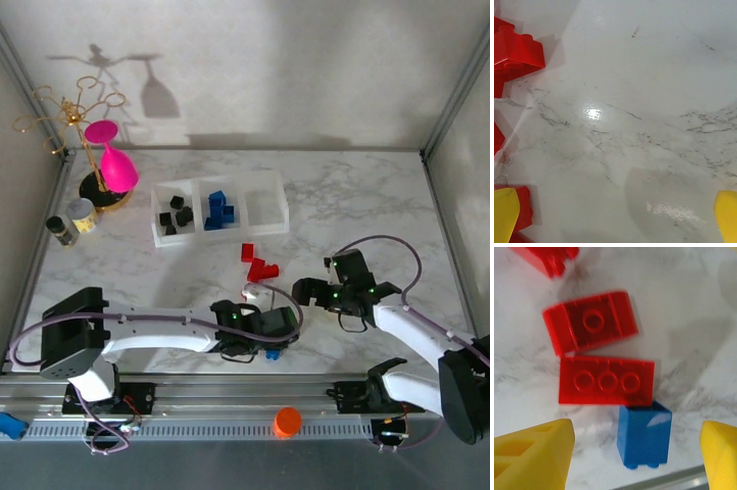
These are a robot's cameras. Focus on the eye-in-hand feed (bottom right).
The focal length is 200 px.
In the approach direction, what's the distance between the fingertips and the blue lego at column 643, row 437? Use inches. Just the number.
1.0
